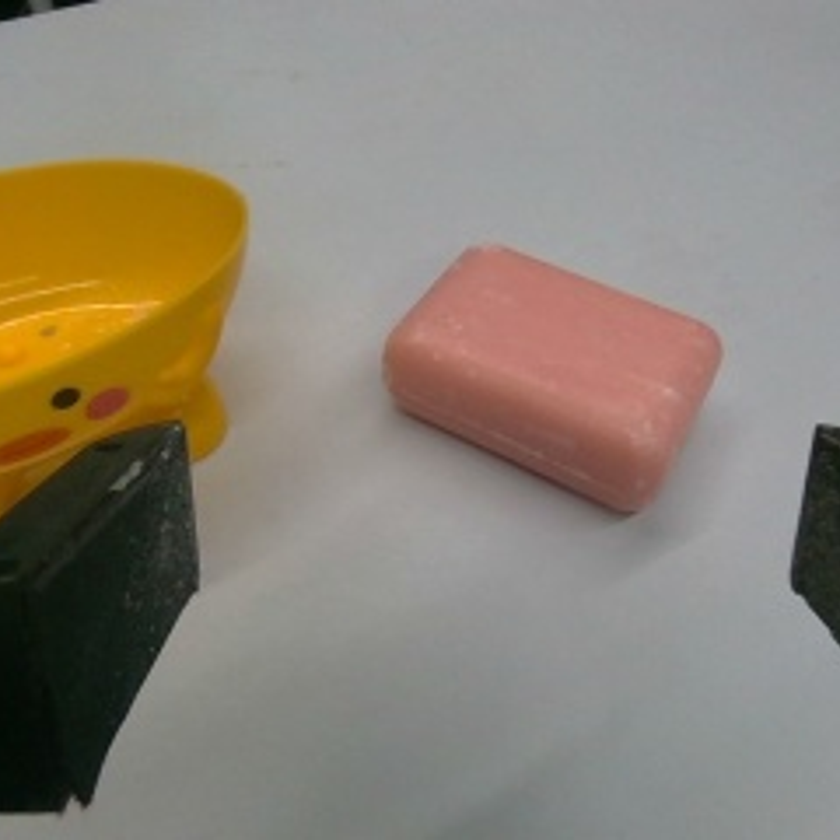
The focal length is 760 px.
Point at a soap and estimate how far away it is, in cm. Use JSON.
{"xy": [558, 369], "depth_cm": 18.3}
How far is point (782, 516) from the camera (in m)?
0.190
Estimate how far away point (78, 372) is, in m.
0.148
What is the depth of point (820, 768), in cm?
15.2
